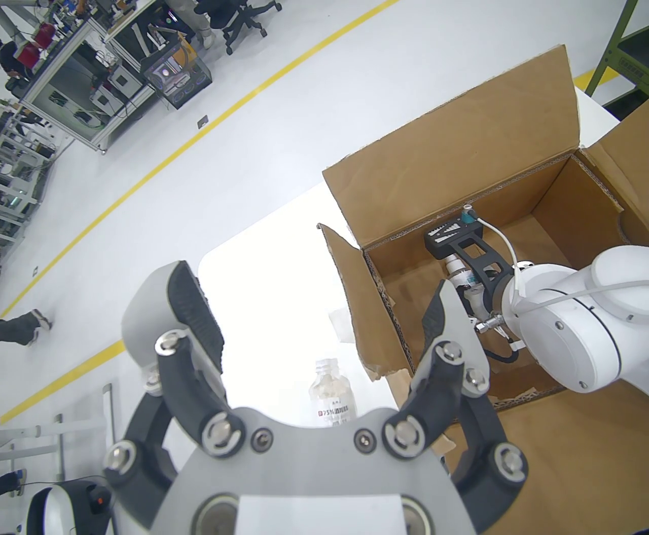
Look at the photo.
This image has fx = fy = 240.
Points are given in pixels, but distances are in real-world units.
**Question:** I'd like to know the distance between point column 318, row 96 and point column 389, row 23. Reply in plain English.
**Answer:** The straight-line distance between point column 318, row 96 and point column 389, row 23 is 2.5 feet.

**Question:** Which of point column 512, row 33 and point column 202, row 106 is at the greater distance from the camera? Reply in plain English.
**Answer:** For point column 512, row 33 versus point column 202, row 106, the deeper object is point column 202, row 106.

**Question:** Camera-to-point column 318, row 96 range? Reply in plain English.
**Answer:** The distance between the lens and point column 318, row 96 is 5.4 feet.

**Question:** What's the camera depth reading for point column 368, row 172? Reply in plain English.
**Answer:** The distance between the lens and point column 368, row 172 is 1.0 feet.

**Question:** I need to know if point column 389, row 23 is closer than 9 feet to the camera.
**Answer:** yes

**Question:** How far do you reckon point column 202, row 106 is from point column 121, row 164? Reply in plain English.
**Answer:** Taking depth into account, point column 202, row 106 and point column 121, row 164 are 3.7 feet apart.

